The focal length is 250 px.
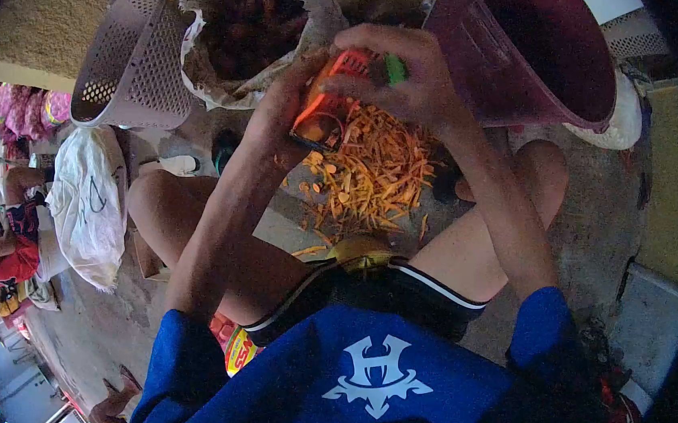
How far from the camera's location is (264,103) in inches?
8.14

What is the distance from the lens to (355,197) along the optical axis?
0.773 m

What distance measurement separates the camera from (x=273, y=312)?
0.353 metres

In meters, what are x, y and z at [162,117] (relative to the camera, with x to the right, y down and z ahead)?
(-0.552, -0.300, 0.598)

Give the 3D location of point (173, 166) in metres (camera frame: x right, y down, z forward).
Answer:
(-0.617, -0.169, 0.769)

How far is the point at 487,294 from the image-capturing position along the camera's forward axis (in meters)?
0.329

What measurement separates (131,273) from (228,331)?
2.076ft

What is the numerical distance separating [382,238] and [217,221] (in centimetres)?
62.7

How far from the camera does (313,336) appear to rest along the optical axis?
0.798 ft

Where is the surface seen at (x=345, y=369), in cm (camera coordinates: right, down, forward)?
(1.0, 16.9, 22.7)

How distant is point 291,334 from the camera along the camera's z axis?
235mm

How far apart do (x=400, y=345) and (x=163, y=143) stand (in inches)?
38.97

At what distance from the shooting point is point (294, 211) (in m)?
0.793

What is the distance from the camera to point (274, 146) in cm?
22.4

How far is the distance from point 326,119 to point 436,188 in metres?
0.636

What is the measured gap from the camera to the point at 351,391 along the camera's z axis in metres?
0.207

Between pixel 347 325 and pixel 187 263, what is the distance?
0.195 metres

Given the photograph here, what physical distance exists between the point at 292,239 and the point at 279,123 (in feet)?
2.054
